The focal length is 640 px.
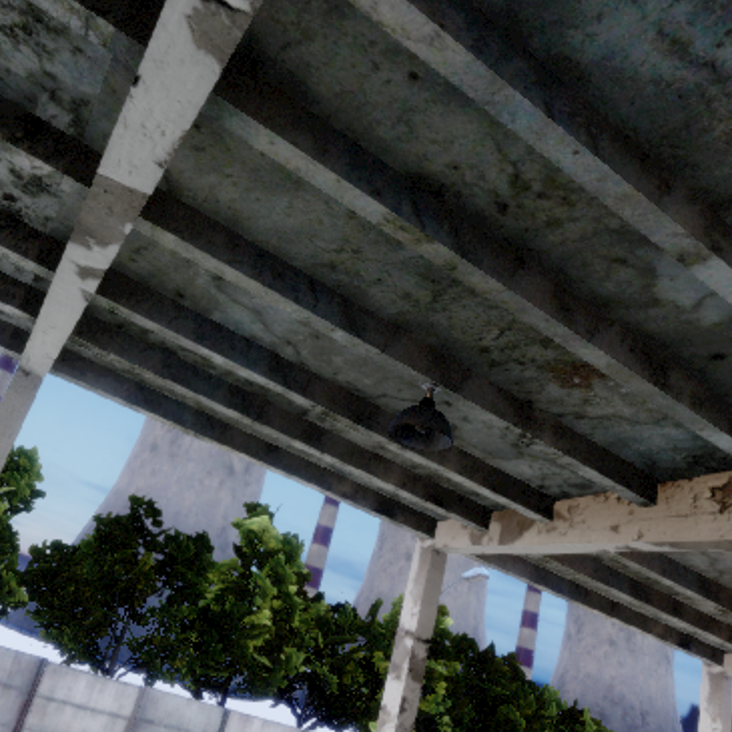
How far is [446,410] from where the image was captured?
654 cm

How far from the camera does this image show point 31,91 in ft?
13.0

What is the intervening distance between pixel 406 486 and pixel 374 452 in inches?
23.9

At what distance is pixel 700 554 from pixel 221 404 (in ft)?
20.7

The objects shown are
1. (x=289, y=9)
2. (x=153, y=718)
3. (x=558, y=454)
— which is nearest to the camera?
(x=289, y=9)

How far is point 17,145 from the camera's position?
4.00 metres

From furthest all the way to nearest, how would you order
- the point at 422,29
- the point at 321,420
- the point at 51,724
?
the point at 51,724
the point at 321,420
the point at 422,29

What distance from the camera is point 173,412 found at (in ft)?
24.6

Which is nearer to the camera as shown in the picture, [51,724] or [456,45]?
[456,45]

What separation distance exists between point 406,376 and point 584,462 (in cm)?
208

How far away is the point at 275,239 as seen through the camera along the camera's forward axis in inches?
189

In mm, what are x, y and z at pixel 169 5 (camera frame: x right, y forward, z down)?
(-766, 2486, -1365)

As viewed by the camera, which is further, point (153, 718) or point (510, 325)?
point (153, 718)

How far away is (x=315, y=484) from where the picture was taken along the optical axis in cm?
839

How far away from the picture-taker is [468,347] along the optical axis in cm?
555

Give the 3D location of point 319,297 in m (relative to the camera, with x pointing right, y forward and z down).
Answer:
(-0.39, 5.08, -0.51)

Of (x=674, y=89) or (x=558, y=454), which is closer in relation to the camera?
(x=674, y=89)

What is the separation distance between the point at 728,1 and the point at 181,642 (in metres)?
23.3

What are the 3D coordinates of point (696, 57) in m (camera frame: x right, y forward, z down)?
(1.46, 3.26, -1.38)

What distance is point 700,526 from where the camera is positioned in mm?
6379

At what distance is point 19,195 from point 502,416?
4.43m

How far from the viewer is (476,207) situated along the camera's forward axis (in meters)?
4.22

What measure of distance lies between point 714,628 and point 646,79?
397 inches
